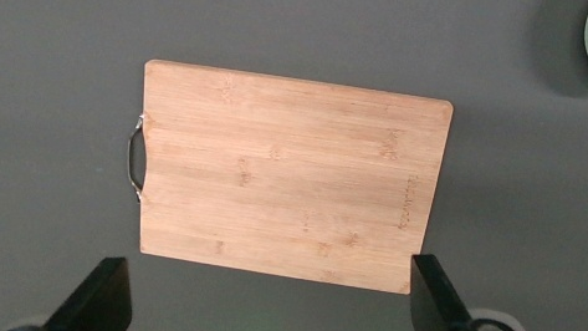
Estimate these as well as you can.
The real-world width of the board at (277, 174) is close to 12.7 inches.
